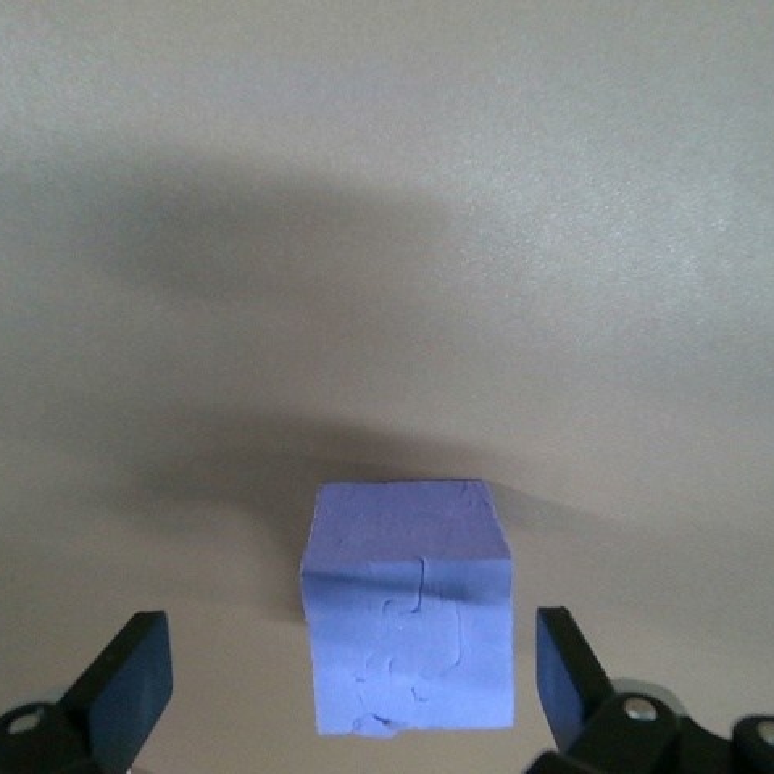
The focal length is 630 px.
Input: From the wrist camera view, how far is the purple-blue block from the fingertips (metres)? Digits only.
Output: 0.023
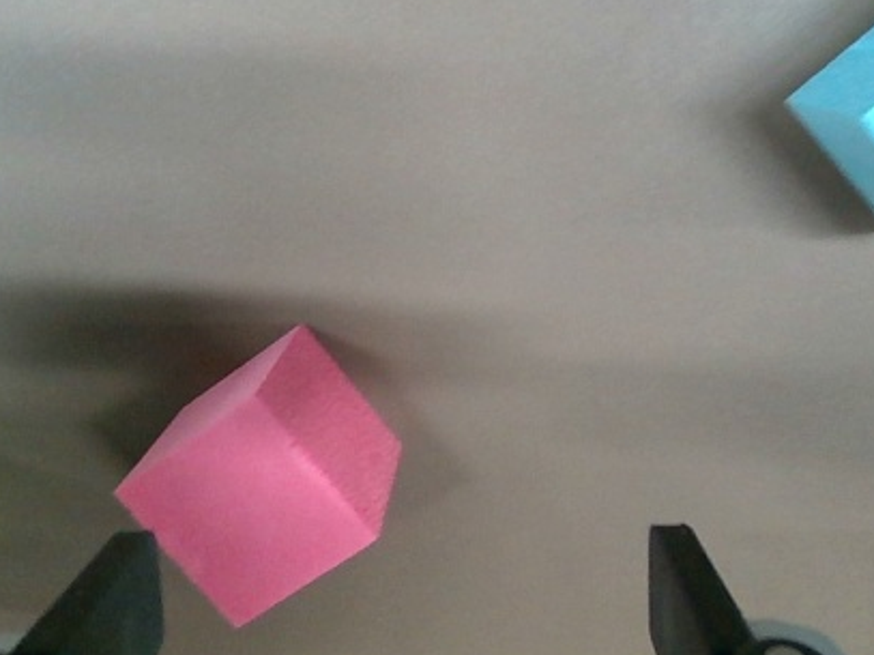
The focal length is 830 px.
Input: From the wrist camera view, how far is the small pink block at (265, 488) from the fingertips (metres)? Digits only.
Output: 0.101
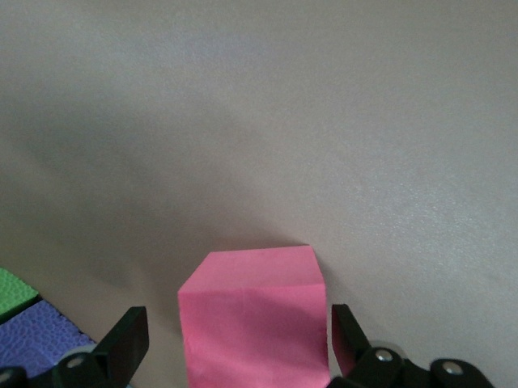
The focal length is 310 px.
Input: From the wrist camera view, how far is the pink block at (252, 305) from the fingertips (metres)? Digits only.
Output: 0.044
